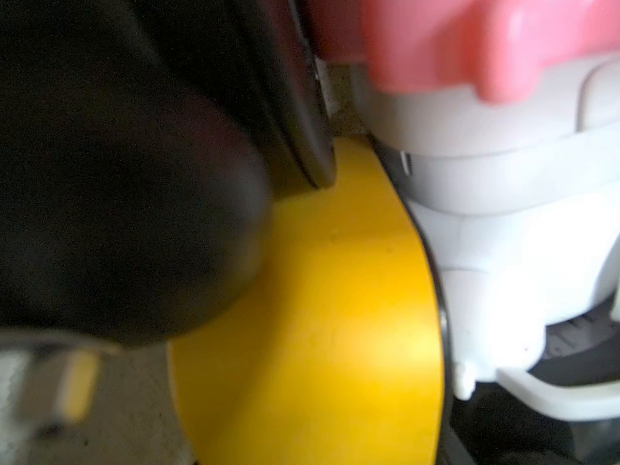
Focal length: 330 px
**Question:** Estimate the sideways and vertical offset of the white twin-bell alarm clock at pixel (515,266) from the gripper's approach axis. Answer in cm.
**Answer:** You'd move 4.5 centimeters right and 4.0 centimeters up.

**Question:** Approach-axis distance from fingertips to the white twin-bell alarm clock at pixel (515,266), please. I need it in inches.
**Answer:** Approx. 0.3 inches.

